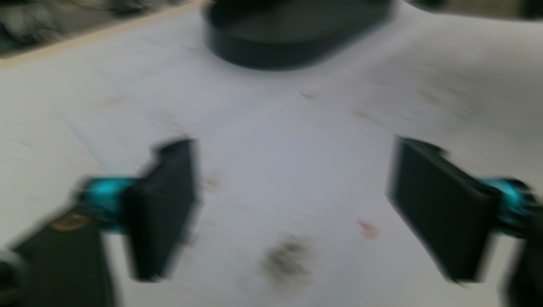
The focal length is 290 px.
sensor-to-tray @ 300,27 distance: 14.5in
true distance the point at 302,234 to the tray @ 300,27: 11.3in
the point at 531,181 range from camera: 8.1in
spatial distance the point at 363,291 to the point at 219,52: 10.2in
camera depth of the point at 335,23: 14.9in
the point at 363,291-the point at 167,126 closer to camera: The point at 363,291
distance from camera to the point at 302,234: 6.8in
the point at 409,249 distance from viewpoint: 6.6in
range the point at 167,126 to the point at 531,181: 10.8in
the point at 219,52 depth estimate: 12.0in
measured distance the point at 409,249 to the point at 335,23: 12.2in
